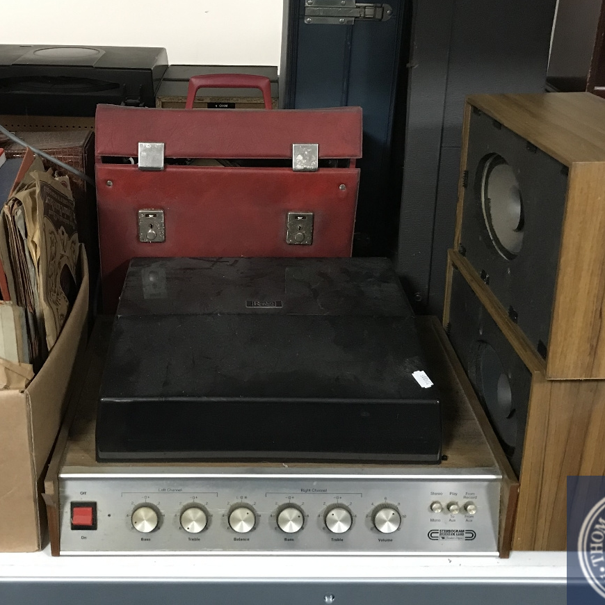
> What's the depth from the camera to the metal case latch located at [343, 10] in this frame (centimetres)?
138.5 centimetres
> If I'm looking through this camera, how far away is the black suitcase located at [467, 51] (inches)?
52.0 inches
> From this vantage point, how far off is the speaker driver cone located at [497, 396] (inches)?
45.8 inches
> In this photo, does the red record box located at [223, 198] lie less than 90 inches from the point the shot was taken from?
Yes
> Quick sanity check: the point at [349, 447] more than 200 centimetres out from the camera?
No
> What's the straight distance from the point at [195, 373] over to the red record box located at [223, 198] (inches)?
12.0 inches
